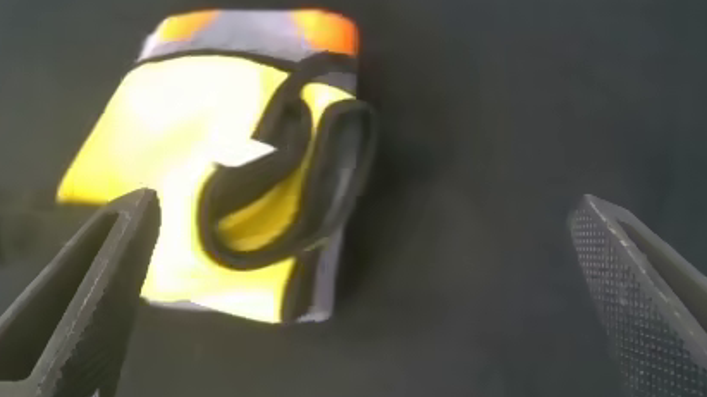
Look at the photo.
- Which is the more distant of the spot at pixel column 55, row 128 and the spot at pixel column 599, row 16?
Options: the spot at pixel column 55, row 128 | the spot at pixel column 599, row 16
- the spot at pixel column 55, row 128
- From the camera's point of view, how much farther is the spot at pixel column 544, row 71 than the spot at pixel column 680, row 277?
Options: 261 mm | 404 mm
- 261 mm
- Please give distance of the spot at pixel column 55, row 128 from the spot at pixel column 497, row 88.
Options: 1092 mm | 616 mm | 348 mm | 1935 mm
- 348 mm
- How far does the spot at pixel column 188, row 67 lie from the point of view of this shot?
Options: 196 mm | 550 mm | 329 mm
- 329 mm
- How much distance separates the camera from the spot at pixel column 257, row 212?
Options: 553 mm | 293 mm
- 293 mm
- Looking at this photo, what's the depth of the spot at pixel column 497, row 88?
Options: 95 mm | 370 mm | 188 mm
- 370 mm
